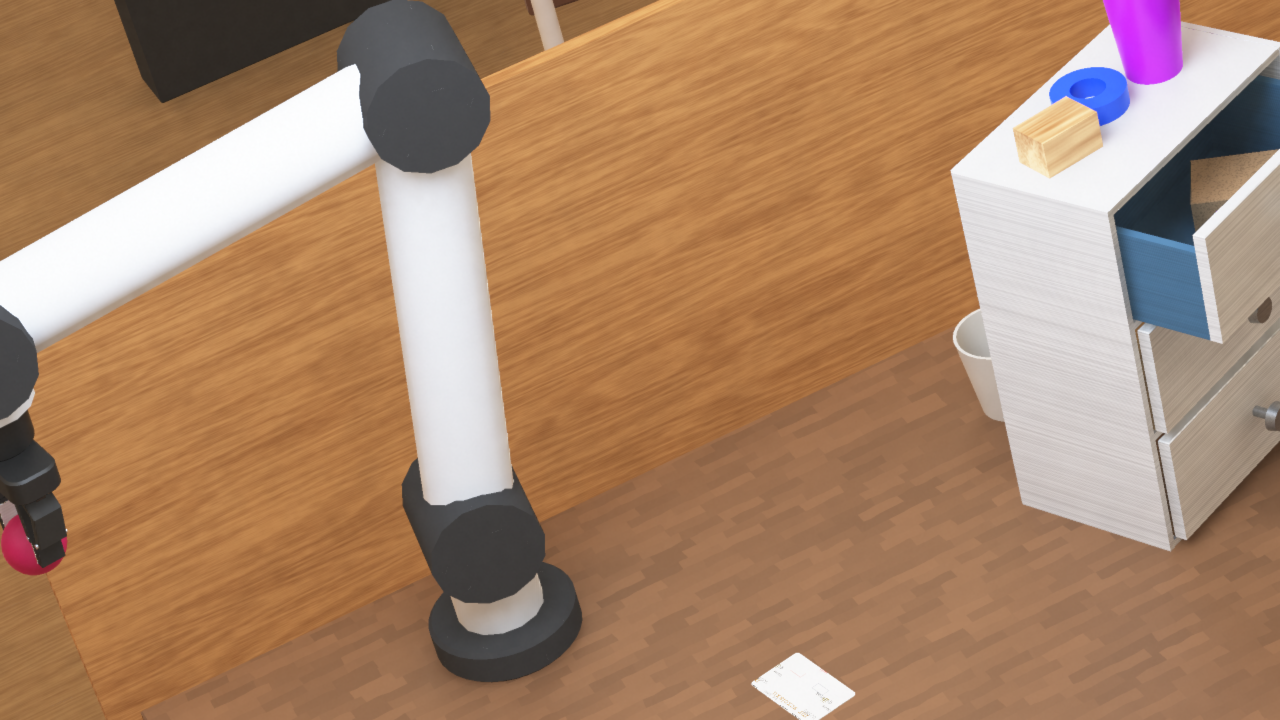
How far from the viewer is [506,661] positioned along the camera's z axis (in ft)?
10.991

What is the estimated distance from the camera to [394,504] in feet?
12.466

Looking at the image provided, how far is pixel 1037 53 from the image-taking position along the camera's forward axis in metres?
3.882

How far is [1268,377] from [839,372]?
2.363 feet

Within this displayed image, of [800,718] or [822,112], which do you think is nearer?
[800,718]

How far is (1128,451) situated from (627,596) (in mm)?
490

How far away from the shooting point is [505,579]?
130.55 inches

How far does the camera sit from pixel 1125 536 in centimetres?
333.3

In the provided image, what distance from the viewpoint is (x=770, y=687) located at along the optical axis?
3.276m

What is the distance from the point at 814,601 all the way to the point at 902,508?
0.142m

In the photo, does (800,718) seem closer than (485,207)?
Yes

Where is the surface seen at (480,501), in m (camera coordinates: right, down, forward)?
(-0.140, 0.125, 3.275)

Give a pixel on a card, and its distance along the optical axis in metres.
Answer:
[803,688], 3.265 metres

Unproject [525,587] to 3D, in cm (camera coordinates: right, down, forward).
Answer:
(-10.3, 20.5, 335.8)

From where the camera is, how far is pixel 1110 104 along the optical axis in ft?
10.479

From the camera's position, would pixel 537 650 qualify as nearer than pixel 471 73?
No

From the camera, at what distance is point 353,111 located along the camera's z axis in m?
3.060

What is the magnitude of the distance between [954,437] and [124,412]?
804 millimetres
